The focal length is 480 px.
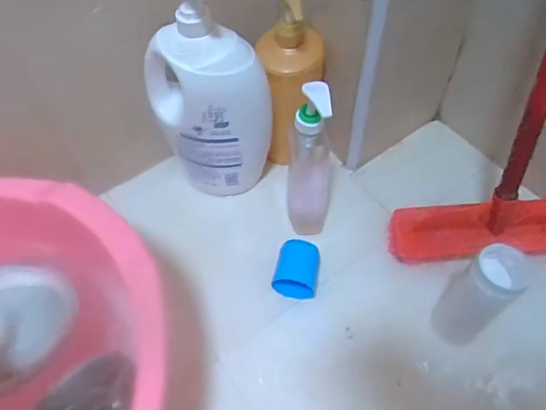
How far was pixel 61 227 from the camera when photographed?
1.675 ft

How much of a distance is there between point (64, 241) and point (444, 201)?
1.598ft

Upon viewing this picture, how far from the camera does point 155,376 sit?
36.8 cm

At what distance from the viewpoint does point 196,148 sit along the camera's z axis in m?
0.591

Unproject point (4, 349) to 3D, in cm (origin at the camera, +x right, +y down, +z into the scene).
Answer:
(-19.6, 10.5, 35.2)

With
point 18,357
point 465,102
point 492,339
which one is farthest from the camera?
point 465,102

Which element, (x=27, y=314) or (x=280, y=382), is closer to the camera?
(x=27, y=314)

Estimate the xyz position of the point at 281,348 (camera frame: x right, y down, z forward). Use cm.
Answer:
(1.1, 16.9, 56.6)

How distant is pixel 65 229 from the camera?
51.0 cm

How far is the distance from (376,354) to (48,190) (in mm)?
389

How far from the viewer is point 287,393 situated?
0.535 meters

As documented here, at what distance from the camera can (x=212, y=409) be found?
0.534m

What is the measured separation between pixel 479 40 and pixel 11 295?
576 millimetres

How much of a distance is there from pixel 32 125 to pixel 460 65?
54.3cm

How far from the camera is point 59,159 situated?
0.576m

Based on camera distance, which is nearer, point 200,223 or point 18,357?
point 18,357

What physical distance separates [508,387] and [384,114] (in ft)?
1.278

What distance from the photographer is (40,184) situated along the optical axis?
1.535ft

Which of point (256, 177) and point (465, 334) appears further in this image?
point (256, 177)

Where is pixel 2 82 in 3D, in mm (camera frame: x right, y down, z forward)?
(-291, -131, 518)

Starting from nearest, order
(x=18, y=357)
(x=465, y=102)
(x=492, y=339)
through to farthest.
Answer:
(x=18, y=357) < (x=492, y=339) < (x=465, y=102)

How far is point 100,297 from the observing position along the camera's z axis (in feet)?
1.647

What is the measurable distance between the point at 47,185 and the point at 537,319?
0.524m
